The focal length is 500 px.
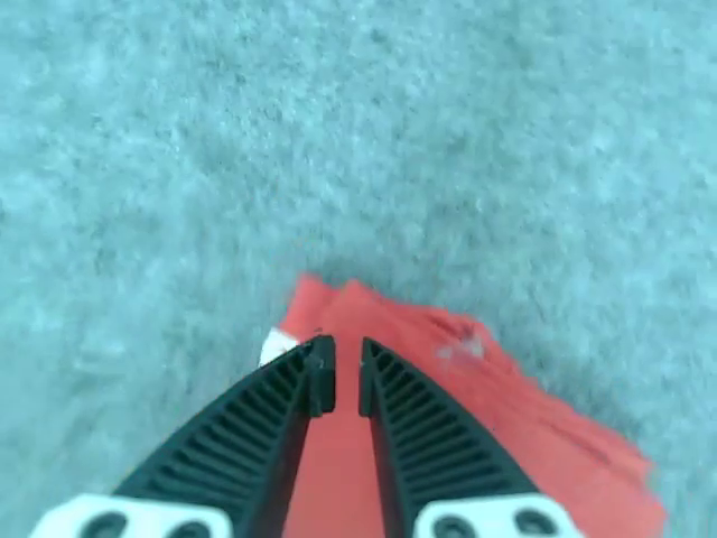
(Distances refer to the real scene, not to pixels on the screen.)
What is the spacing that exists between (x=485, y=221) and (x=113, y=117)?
0.382 ft

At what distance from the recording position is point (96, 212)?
5.39 inches

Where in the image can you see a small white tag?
(276, 345)

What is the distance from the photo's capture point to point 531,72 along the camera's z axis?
6.80 inches

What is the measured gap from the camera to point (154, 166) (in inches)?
5.51

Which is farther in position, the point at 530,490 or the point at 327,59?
the point at 327,59

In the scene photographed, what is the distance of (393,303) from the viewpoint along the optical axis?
0.525 feet

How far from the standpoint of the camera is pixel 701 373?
8.10 inches

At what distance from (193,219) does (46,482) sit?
0.272 ft

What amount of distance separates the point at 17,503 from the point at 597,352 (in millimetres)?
192

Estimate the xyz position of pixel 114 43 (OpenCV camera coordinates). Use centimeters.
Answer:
(-6.8, -6.0, 13.5)

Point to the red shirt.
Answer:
(536, 435)

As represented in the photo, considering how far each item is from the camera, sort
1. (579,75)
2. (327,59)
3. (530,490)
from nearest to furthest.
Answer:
(530,490), (327,59), (579,75)

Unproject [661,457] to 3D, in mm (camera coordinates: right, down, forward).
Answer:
(117, 75, 203)

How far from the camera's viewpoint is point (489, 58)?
0.550ft

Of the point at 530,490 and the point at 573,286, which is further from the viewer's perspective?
the point at 573,286

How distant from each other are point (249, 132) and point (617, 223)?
0.14 meters

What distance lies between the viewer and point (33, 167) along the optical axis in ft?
0.43

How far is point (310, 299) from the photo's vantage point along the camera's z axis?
15.4 cm
